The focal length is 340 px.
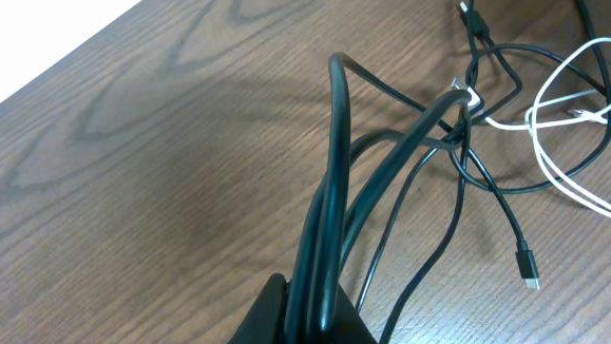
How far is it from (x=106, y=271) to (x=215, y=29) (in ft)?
0.866

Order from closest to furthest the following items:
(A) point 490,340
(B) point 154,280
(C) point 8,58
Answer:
(A) point 490,340 < (B) point 154,280 < (C) point 8,58

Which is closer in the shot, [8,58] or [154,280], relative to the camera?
[154,280]

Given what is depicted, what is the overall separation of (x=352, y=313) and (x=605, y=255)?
0.299 m

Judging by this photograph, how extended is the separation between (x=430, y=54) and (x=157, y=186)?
11.44 inches

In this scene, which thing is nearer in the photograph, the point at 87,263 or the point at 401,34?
the point at 87,263

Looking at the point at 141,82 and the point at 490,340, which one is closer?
the point at 490,340

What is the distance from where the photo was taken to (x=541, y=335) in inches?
9.92

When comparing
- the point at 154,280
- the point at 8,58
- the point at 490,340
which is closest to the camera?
the point at 490,340

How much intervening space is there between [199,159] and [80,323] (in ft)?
0.550

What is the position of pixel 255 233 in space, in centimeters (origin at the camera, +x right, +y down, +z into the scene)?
(-4.3, 5.3, 29.3)

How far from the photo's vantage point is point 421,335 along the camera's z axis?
0.258 meters

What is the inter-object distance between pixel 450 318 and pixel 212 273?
0.191 metres

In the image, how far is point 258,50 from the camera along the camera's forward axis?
356 millimetres

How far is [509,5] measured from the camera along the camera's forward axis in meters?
0.349

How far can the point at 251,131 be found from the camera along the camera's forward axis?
0.326 m

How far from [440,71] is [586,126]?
134mm

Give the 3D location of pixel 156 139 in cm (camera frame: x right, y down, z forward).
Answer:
(-14.4, -3.1, 33.1)

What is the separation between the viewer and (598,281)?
261 mm

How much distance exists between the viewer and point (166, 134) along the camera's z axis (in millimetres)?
332

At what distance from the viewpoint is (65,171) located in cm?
32.7

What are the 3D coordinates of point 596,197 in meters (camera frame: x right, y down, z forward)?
(0.240, 0.021, 0.281)

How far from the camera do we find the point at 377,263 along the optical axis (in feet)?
0.909
